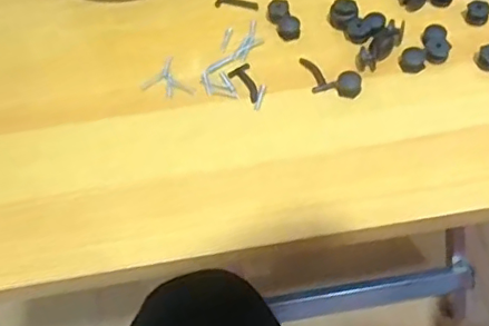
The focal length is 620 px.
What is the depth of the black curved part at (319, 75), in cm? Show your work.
Edges: (303, 58), (318, 93)
Physical span: about 2.2 cm
Span in the image = sqrt((318 - 303)^2 + (93 - 58)^2) = 38 px
Distance from the camera = focal length * physical span / span in the image = 620 * 2.2 / 38 = 35.9 cm
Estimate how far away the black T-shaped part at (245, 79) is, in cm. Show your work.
Edges: (229, 72), (256, 101)
Physical span: about 2.3 cm
Span in the image = sqrt((256 - 229)^2 + (101 - 72)^2) = 40 px
Distance from the camera = focal length * physical span / span in the image = 620 * 2.3 / 40 = 35.6 cm
